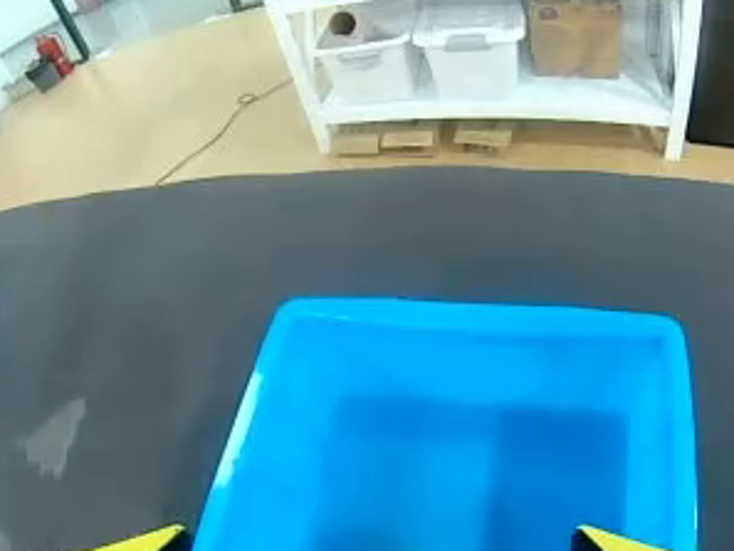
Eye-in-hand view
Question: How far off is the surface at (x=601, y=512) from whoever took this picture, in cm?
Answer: 19.6 cm

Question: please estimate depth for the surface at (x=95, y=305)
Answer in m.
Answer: 0.389 m

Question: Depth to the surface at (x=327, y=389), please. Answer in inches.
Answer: 10.0 in

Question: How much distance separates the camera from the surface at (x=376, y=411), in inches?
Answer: 10.1 in

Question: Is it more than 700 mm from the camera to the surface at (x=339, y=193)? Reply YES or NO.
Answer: NO

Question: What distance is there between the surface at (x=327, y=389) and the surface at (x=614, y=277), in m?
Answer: 0.175 m

